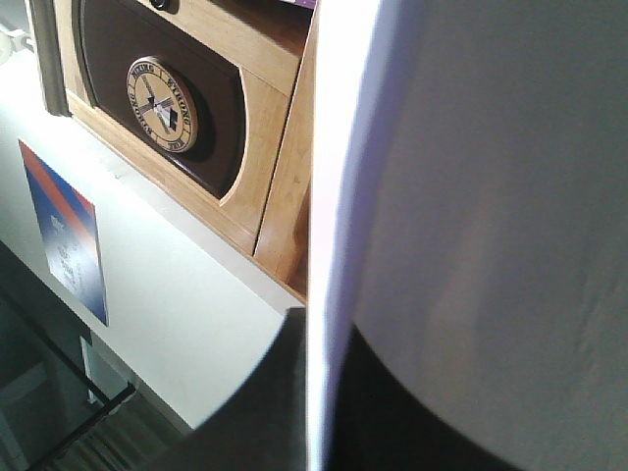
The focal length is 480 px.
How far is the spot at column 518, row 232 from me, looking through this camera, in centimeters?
33.1cm
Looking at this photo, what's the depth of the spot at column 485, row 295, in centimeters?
34.3cm
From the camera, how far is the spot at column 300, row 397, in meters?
0.079m
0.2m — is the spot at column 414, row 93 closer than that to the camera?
no
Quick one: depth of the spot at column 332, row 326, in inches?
4.2in
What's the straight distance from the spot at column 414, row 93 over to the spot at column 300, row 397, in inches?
11.0in
